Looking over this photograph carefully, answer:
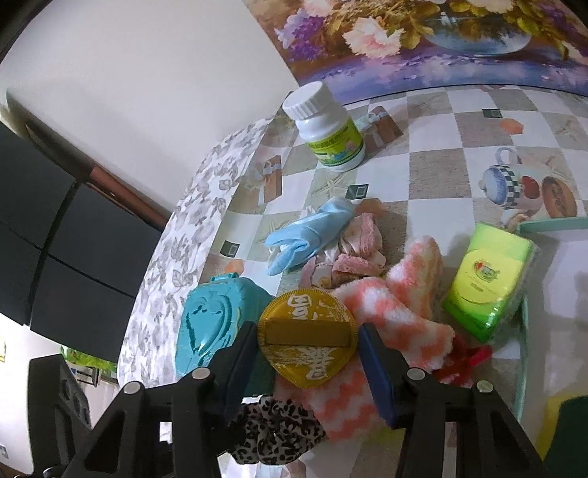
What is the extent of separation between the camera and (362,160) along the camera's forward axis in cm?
27.0

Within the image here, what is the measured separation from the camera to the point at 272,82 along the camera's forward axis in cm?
46.2

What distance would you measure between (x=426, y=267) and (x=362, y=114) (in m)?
0.275

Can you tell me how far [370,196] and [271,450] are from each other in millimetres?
242

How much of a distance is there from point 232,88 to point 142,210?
109.0 cm

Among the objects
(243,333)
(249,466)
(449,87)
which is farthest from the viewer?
(449,87)

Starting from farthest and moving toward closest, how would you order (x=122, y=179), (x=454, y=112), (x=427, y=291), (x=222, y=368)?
(x=122, y=179), (x=454, y=112), (x=427, y=291), (x=222, y=368)

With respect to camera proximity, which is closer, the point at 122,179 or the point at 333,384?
the point at 333,384

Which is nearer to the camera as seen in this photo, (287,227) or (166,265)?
(287,227)

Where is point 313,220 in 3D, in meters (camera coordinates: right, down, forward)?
(0.015, -0.015, 0.190)

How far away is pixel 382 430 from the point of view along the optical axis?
0.407ft

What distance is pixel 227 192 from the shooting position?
0.432 m

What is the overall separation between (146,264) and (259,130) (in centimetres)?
112.7

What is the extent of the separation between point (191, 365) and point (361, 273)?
13.9cm

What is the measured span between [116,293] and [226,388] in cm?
137.6

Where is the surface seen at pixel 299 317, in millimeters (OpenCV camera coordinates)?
(2, 39, 118)

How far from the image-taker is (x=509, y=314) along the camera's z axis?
0.092 m

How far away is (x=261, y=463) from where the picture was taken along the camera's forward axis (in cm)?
15.3

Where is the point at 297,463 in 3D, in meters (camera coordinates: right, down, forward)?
(0.000, 0.186, 0.139)

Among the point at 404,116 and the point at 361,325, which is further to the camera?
the point at 404,116

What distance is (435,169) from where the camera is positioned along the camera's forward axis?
0.206m

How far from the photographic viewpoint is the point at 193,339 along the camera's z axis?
0.148m

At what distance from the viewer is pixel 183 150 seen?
77.8cm
